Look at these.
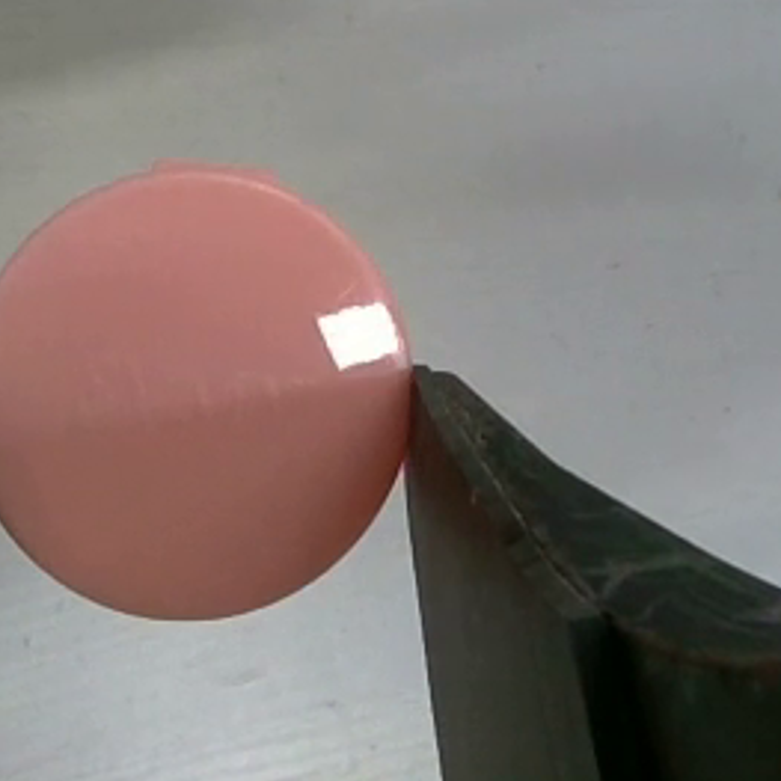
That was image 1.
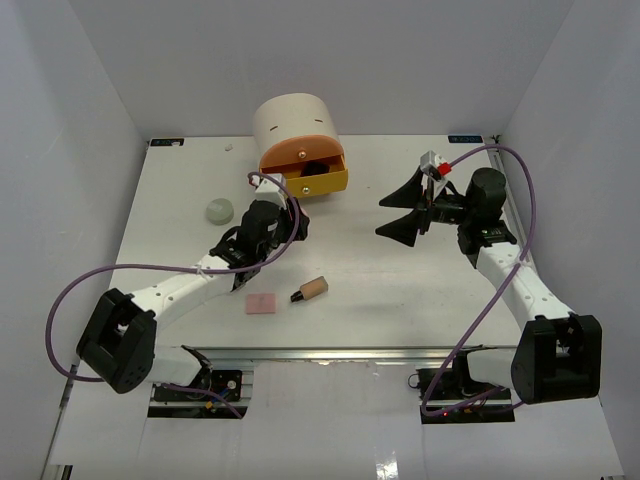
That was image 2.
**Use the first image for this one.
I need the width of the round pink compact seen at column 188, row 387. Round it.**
5cm

